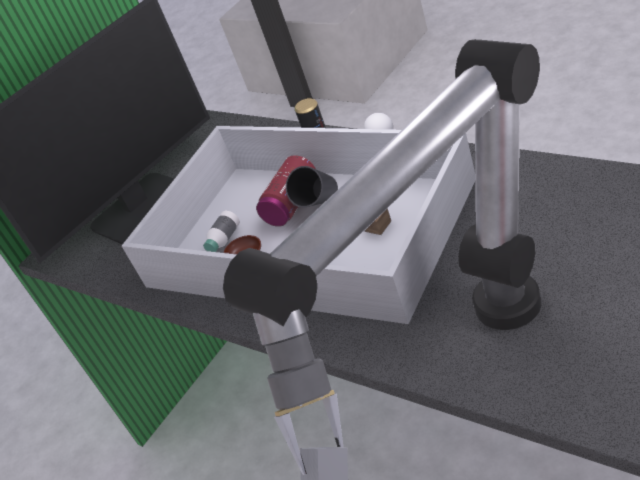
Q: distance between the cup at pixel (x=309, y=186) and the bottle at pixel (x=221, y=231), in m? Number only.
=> 0.21
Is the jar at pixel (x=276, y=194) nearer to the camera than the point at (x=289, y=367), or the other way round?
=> point at (x=289, y=367)
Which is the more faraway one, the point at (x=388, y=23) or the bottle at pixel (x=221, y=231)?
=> point at (x=388, y=23)
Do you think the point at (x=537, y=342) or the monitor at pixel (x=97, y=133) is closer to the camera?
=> point at (x=537, y=342)
